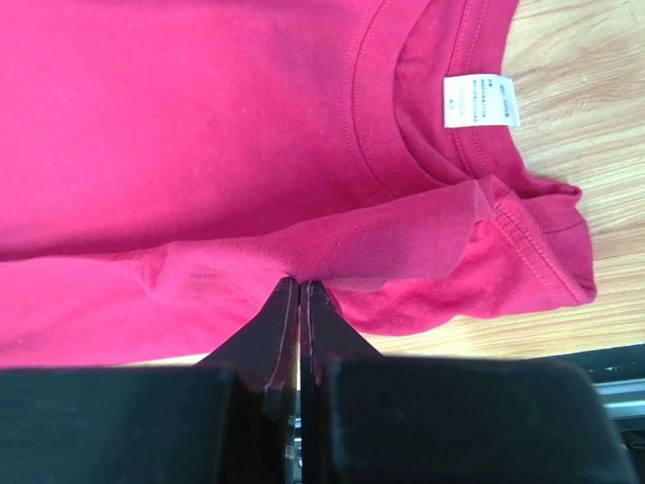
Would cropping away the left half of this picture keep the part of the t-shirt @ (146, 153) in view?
no
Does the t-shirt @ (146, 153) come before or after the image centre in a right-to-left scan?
after
